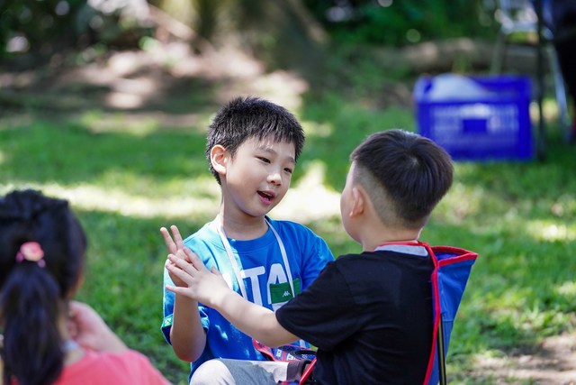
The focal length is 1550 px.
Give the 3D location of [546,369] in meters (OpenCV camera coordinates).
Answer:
(1.00, 0.68, 5.96)

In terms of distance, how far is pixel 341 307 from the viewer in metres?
3.62

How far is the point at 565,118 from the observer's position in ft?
39.6

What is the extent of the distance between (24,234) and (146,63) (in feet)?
43.8

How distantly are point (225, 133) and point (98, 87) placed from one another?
1097 cm

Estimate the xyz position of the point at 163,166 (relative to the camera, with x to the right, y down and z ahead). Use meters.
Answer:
(-0.89, -0.19, 11.04)

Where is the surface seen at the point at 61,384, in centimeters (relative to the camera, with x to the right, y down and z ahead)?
(-43, 36, 294)

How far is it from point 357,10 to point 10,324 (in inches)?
641

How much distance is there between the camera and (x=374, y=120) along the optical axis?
1309cm

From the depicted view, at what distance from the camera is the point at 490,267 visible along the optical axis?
7715 mm

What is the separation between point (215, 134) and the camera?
4744 mm

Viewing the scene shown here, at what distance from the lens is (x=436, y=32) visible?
18061mm

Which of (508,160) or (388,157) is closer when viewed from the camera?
(388,157)

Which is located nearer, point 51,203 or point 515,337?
point 51,203

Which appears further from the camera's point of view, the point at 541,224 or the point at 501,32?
the point at 501,32

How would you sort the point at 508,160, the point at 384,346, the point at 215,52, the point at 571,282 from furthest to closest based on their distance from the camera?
the point at 215,52 → the point at 508,160 → the point at 571,282 → the point at 384,346

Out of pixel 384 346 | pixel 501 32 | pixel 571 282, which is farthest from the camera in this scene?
pixel 501 32

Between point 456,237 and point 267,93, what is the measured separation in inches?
253

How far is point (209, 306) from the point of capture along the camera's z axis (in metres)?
3.87

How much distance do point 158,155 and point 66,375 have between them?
8830mm

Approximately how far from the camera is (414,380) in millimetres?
3736

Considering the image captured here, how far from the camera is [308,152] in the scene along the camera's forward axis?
11496 mm

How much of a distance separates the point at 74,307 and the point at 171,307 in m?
1.19
